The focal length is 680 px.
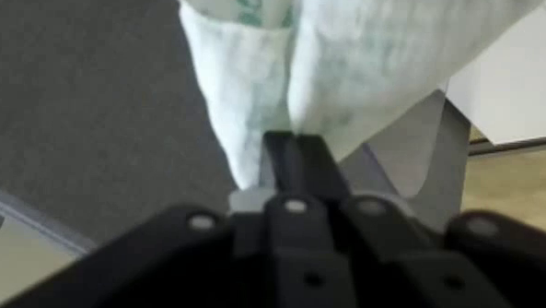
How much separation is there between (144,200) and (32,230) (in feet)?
0.318

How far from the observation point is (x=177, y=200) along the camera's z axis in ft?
1.912

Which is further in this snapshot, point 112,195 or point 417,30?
point 112,195

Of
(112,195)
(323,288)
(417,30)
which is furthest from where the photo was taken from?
(112,195)

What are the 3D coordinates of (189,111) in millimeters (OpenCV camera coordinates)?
(-75, -38, 598)

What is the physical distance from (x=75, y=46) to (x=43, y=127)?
0.074 m

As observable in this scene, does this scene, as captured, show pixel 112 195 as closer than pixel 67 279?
No

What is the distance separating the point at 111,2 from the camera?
1.826 feet

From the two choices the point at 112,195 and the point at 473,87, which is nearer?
the point at 112,195

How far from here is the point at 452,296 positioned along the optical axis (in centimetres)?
10.1

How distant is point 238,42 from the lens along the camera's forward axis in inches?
6.96

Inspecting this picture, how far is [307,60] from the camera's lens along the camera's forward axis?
172 millimetres

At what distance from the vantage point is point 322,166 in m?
0.152

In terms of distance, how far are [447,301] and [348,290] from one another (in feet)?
0.044

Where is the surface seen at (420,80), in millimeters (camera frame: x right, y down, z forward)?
(37, -19, 178)

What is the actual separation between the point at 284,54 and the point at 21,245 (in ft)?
2.450

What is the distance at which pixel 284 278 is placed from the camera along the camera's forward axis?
10.1cm

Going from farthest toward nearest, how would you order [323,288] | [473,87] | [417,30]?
[473,87] → [417,30] → [323,288]

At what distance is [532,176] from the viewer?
234.8cm

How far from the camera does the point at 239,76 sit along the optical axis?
178mm

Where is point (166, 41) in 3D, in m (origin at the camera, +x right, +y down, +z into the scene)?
(-0.094, -0.099, 0.586)

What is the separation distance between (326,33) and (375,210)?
55mm

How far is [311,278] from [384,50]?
8.6 centimetres
